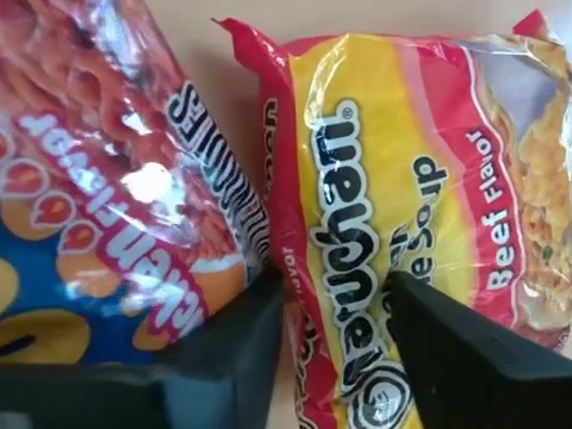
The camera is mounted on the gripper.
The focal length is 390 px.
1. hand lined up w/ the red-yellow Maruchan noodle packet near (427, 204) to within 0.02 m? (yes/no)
No.
